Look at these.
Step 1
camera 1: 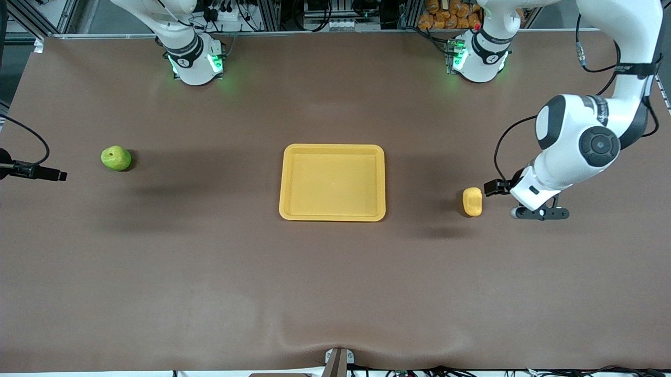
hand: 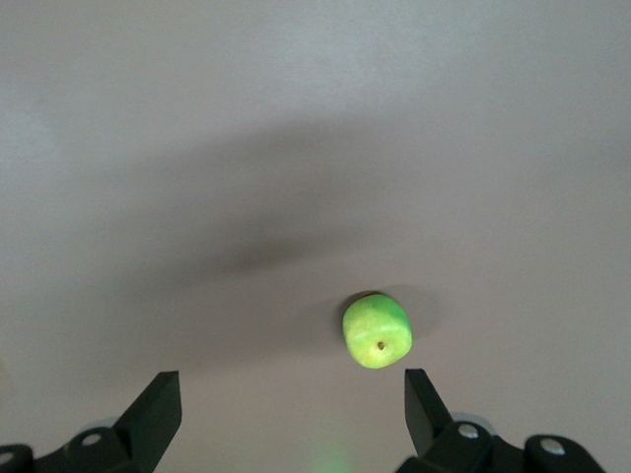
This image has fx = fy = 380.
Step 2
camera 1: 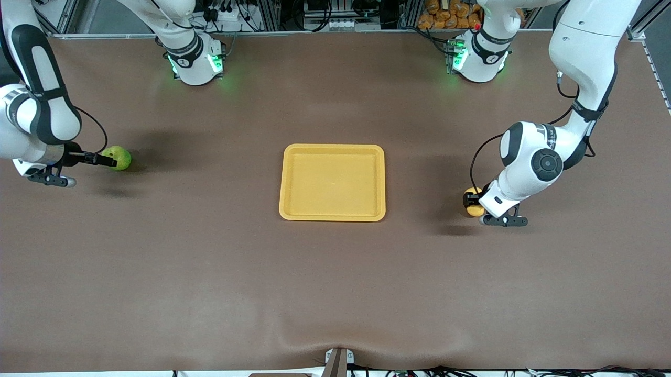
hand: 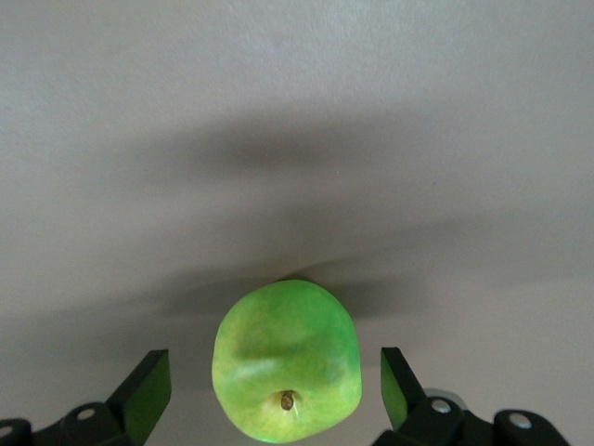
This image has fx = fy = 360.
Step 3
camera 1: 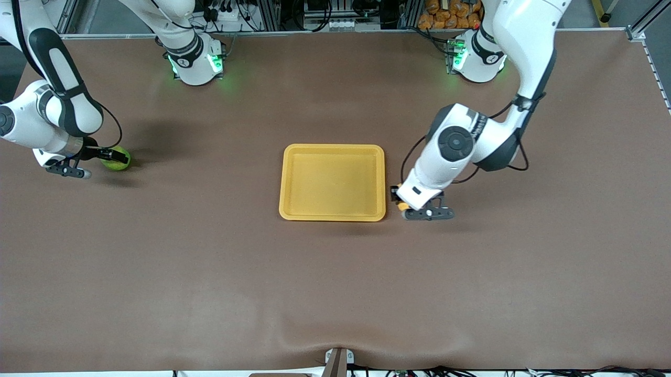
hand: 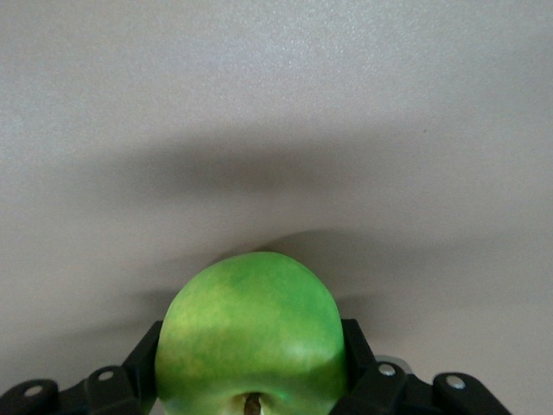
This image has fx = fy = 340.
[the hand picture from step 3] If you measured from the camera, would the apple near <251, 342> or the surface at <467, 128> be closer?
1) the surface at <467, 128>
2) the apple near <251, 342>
2) the apple near <251, 342>

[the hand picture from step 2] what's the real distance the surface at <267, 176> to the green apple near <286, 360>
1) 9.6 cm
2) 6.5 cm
1) 9.6 cm

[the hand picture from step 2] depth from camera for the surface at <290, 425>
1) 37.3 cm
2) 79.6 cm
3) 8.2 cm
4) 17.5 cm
4) 17.5 cm

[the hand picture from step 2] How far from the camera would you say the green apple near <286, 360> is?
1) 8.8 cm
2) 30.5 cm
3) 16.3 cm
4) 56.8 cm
3) 16.3 cm

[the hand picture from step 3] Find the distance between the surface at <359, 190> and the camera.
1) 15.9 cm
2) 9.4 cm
1) 15.9 cm

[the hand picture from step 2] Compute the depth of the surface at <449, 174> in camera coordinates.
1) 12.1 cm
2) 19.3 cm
2) 19.3 cm

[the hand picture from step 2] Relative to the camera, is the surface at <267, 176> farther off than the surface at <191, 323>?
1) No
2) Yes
1) No

